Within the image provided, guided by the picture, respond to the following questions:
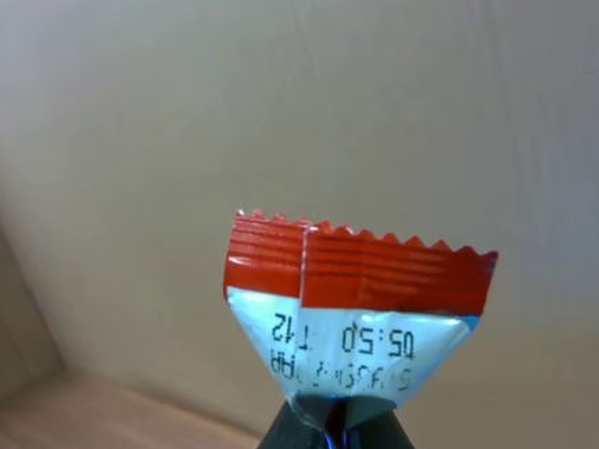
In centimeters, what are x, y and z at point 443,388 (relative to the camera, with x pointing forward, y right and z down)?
(24.1, 7.9, 9.0)

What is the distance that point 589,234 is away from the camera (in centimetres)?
16.1

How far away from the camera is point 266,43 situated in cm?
22.7

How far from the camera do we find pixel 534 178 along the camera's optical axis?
165 millimetres

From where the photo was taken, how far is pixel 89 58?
34.7 centimetres

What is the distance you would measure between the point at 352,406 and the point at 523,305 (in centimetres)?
15.3

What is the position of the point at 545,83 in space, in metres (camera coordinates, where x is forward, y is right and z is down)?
(0.150, 0.087, -0.049)

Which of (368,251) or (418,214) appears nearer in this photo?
(368,251)

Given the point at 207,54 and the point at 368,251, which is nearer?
the point at 368,251

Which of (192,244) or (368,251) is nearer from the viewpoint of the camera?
(368,251)

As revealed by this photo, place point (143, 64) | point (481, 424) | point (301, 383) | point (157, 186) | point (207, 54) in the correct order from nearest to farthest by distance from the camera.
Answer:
point (301, 383)
point (481, 424)
point (207, 54)
point (143, 64)
point (157, 186)

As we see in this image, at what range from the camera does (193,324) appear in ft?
1.357

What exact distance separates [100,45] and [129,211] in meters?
0.140

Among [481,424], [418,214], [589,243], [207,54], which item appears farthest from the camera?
[207,54]

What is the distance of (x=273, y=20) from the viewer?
8.58 inches

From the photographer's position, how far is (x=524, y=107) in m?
0.158

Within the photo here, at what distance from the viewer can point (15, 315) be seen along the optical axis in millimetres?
765

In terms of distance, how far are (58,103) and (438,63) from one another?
358 mm

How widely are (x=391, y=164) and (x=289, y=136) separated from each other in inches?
2.49

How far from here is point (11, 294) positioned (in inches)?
30.09

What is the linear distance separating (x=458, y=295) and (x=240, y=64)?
210 millimetres

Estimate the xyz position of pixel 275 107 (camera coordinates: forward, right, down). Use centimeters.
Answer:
(24.1, -1.2, -6.3)

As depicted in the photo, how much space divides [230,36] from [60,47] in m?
0.200
